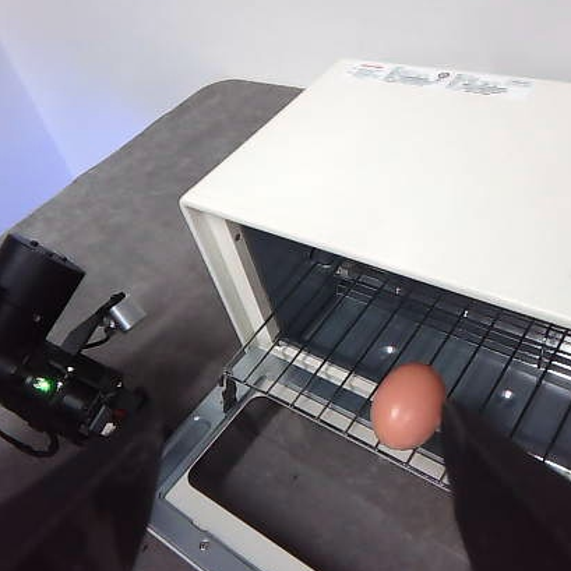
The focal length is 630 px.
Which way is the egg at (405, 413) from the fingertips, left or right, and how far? Maybe 62 mm right.
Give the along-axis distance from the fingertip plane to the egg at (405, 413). Around 211 mm to go.
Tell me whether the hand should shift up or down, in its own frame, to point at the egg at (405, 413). Go down.
